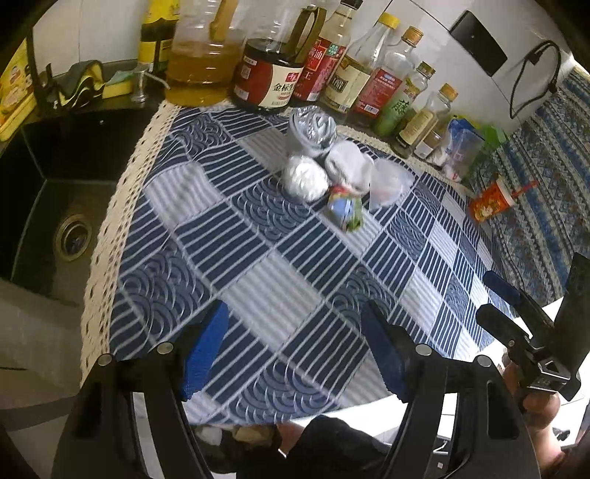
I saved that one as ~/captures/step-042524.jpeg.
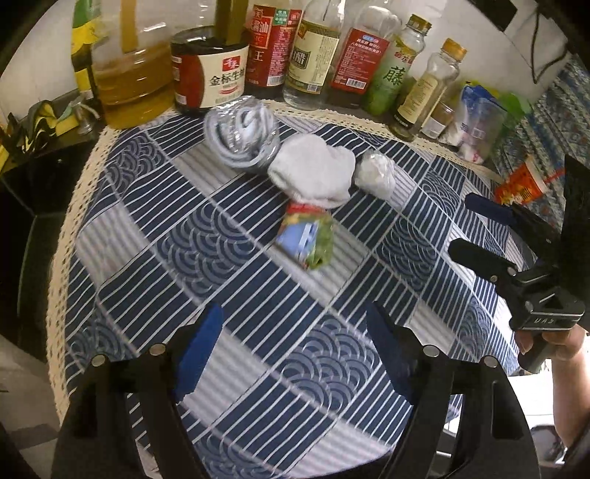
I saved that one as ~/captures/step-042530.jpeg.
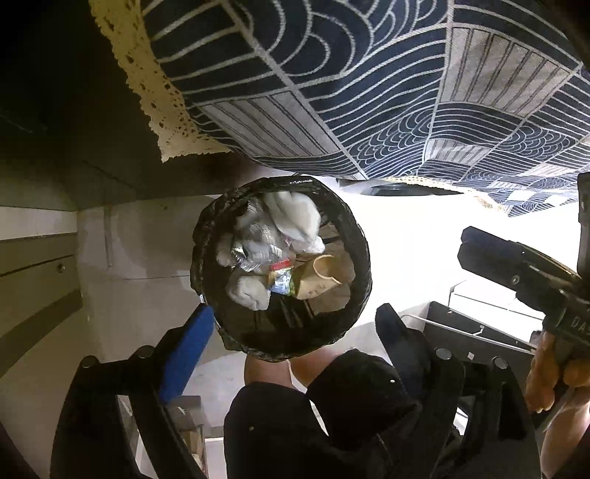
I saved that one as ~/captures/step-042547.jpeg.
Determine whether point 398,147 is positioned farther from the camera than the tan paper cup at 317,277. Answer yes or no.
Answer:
No
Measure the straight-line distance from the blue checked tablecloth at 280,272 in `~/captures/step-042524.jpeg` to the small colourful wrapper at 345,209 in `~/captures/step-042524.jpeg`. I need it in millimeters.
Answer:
108
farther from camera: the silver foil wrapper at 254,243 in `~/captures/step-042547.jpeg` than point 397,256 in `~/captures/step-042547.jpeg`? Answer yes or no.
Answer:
No
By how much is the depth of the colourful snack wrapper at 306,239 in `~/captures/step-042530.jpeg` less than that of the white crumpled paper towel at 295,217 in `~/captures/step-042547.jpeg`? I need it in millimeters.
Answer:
109
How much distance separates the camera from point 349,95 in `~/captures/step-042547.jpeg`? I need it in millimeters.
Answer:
78
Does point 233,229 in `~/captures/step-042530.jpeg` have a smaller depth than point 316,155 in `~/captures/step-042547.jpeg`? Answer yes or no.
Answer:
No
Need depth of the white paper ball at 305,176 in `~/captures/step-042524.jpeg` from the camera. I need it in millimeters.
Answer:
244
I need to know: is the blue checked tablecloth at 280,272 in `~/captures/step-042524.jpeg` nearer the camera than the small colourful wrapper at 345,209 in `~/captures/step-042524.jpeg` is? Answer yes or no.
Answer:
Yes
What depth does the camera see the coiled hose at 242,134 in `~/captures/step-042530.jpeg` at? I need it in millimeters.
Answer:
154
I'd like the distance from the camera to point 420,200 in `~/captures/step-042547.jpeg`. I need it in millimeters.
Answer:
1046
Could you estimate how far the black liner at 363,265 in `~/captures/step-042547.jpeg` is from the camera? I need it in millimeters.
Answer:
339
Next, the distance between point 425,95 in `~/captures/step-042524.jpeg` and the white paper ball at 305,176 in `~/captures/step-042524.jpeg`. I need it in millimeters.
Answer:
383
